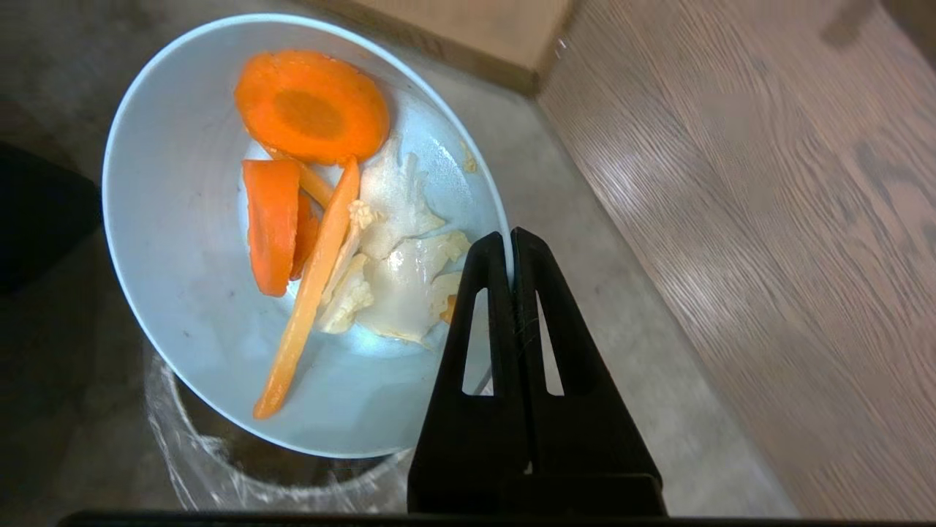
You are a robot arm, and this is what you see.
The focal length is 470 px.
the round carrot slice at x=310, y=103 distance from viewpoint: 0.131 m
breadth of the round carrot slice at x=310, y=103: 0.042 m
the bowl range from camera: 0.138 m
